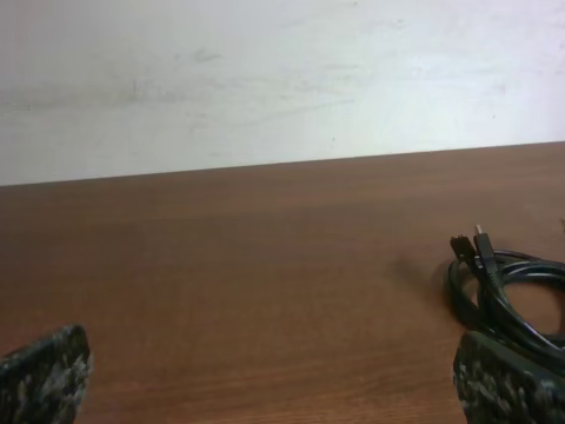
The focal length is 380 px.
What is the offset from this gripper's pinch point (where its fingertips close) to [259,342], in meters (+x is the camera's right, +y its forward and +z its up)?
(-0.017, 0.214, -0.071)

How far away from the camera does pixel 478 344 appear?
87 mm

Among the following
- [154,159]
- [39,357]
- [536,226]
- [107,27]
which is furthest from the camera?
[154,159]

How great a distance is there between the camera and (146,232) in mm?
462

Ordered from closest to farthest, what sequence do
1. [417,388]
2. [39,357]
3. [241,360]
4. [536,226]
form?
[39,357], [417,388], [241,360], [536,226]

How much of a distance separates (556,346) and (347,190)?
30.9 cm

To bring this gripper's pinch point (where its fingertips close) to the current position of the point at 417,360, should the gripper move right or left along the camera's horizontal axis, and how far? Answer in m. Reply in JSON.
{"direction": "right", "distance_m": 0.103}

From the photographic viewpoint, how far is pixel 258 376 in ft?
0.921

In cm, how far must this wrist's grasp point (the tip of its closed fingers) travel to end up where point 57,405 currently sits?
5.0

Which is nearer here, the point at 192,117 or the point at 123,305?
the point at 123,305

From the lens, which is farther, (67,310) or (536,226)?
(536,226)

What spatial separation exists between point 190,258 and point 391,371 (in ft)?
0.763

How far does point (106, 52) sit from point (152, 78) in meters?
0.067

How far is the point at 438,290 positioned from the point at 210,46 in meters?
0.432

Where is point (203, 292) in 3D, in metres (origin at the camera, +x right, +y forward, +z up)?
(-0.076, 0.363, -0.077)

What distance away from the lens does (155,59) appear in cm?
53.7

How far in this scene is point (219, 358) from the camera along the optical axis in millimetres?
296

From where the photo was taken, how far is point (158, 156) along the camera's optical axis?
0.608 m

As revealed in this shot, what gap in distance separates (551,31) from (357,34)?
29.2 cm

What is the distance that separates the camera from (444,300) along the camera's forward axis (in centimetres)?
34.0

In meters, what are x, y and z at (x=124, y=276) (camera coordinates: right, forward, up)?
(-0.163, 0.391, -0.066)

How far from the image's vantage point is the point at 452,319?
0.320 m

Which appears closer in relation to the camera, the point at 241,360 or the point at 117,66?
the point at 241,360

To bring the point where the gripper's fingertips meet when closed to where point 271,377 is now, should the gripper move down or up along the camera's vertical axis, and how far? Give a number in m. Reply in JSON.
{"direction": "down", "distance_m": 0.088}

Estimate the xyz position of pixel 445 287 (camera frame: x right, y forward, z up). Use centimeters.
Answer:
(15.1, 35.3, -7.0)

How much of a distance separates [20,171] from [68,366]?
0.641 m

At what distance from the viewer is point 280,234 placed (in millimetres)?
443
